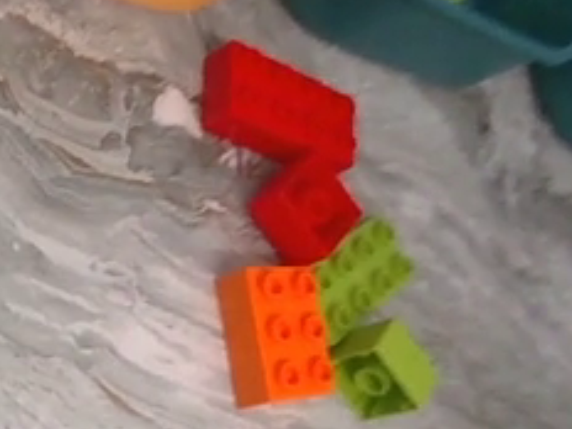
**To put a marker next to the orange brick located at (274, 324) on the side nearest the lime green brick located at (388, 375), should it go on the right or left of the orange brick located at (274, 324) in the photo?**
Right.

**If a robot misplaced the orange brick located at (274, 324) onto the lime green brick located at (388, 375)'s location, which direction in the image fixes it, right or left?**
Left.

